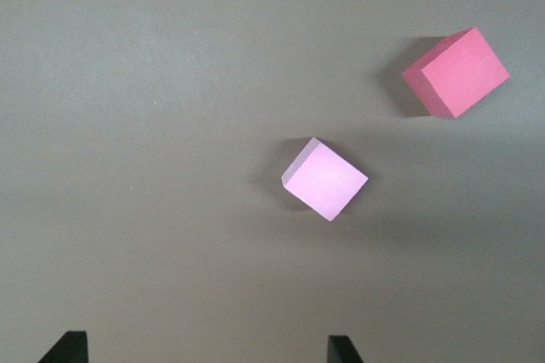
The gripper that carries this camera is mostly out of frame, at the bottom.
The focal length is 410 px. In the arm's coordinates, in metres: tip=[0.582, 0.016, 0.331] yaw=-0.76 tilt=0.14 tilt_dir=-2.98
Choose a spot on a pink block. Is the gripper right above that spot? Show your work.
Pink block: at (460, 71)
Going straight down, the gripper lands at: (248, 198)
Error right in the picture: about 0.206 m
Error up in the picture: about 0.136 m
Picture right, in the arm's axes = (cos(yaw), sin(yaw)) = (cos(-0.76), sin(-0.76)) = (0.725, -0.689)
Picture up, in the arm's axes = (-sin(yaw), cos(yaw)) = (0.689, 0.725)
Move = error right * picture right + error up * picture up = 0.206 * (0.725, -0.689) + 0.136 * (0.689, 0.725) = (0.243, -0.043) m
Target = tip + move = (0.582, 0.016) + (0.243, -0.043) = (0.825, -0.027) m
Distance to move = sqrt(0.243^2 + (-0.043)^2) = 0.247 m
Lined up (within 0.02 m)? 0.247 >= 0.02, so no
